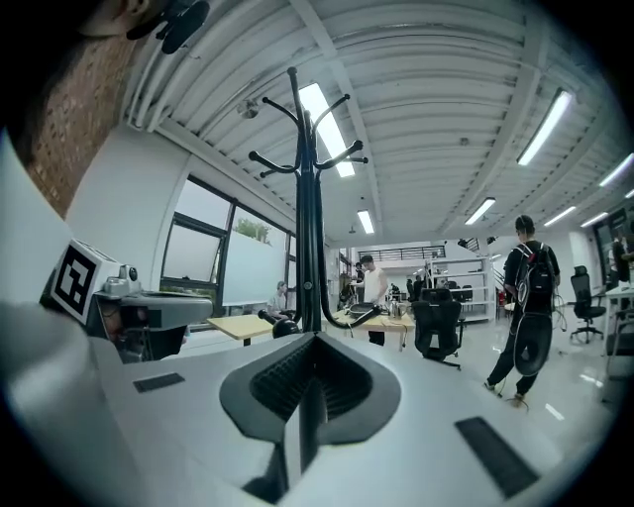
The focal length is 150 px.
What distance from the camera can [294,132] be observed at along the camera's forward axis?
57.61 inches

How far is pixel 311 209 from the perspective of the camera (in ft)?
0.86

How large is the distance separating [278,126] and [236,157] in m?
0.82

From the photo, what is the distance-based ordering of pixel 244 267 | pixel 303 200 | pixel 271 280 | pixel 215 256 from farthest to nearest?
pixel 271 280 > pixel 244 267 > pixel 215 256 > pixel 303 200

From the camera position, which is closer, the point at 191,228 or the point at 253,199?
the point at 191,228

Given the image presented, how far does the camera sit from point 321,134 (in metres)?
1.19

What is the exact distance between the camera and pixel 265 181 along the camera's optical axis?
2.29 m

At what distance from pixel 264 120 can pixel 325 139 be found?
751mm

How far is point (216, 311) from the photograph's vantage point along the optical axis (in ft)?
6.63

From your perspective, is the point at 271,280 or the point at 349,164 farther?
the point at 271,280

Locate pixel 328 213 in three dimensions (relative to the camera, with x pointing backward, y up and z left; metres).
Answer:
(-3.371, 0.925, -0.270)

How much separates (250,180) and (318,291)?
2.48 m

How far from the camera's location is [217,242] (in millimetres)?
2139

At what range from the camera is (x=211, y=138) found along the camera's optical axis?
54.37 inches

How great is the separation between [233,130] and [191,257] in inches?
70.36

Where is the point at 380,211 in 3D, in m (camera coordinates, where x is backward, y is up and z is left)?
(-2.910, 0.876, -1.335)

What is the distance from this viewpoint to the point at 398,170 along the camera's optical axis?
1.96 meters

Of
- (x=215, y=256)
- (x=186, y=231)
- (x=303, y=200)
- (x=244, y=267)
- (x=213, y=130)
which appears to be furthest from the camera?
(x=244, y=267)

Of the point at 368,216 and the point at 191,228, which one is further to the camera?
the point at 368,216

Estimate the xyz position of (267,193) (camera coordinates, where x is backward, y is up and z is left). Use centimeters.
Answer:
(-245.4, 105.3, 85.4)

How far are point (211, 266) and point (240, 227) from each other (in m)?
0.84

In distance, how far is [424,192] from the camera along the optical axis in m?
2.34

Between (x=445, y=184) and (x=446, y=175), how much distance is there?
0.797 feet
